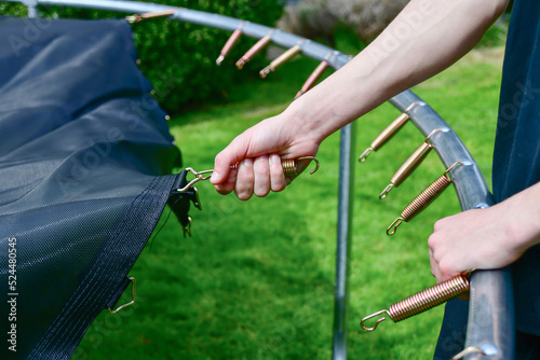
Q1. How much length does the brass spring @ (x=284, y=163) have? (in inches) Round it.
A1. about 7 inches

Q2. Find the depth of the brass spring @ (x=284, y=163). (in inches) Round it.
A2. about 40 inches

